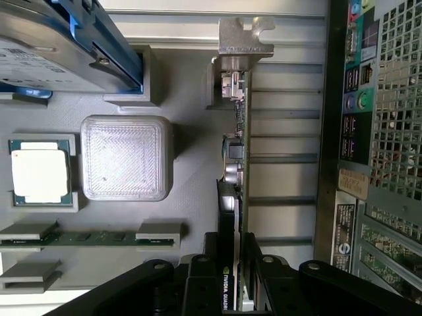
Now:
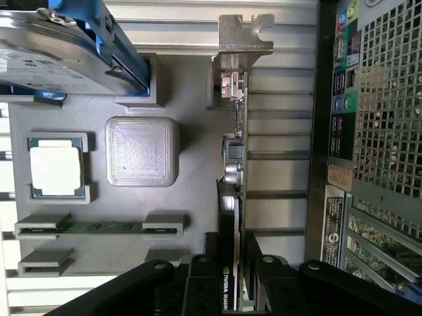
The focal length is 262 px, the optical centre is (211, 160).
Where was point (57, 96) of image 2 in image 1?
[42, 94]
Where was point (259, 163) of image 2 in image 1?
[263, 167]
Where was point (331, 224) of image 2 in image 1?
[342, 234]
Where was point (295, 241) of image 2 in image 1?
[302, 251]
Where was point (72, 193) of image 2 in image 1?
[59, 201]
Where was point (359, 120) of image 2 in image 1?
[376, 121]
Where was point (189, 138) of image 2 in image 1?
[187, 140]
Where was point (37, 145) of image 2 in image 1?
[19, 148]
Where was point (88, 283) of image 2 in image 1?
hidden
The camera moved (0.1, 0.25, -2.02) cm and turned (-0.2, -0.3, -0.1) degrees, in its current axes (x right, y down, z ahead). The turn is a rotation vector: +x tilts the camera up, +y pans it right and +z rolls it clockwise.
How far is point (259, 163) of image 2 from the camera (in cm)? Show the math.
In image 1: (263, 167)
Lens distortion: small
Without the rotation = (263, 167) rotated by (0.2, 0.3, 0.1) degrees = (264, 166)
Parallax in x = 264 - 259 = 5 px, too small to triangulate
Depth ~ 25.2 cm
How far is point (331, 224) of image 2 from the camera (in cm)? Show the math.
In image 1: (342, 234)
Lens distortion: small
Without the rotation = (342, 234) rotated by (0.2, 0.3, 0.1) degrees = (343, 233)
Parallax in x = 343 - 331 = 12 px
Pixels from centre = 343 - 211 = 132 px
Depth = (focal length * move right - pixels from centre * move ahead) / parallax = (262 * 0.1 - 132 * (-2.02)) / 12 = (26.2 - (-266.64)) / 12 = 292.84 / 12 = 24.4 cm
